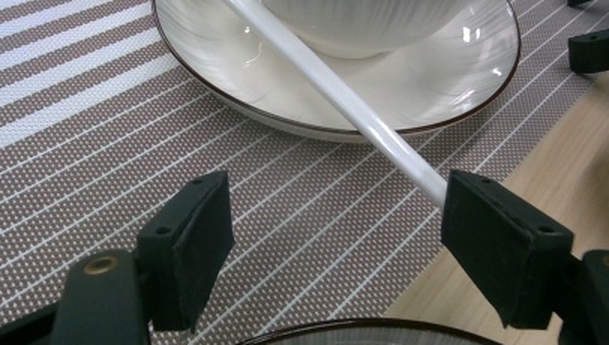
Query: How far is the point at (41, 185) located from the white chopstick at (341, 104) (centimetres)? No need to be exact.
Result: 12 cm
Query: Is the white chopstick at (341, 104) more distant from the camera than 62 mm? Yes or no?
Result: yes
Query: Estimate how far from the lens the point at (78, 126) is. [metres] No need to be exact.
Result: 0.15 m
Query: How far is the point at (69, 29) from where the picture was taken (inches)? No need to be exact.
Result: 7 in
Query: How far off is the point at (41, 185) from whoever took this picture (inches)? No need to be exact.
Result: 5 in
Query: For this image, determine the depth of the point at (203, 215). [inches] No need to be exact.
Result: 3 in
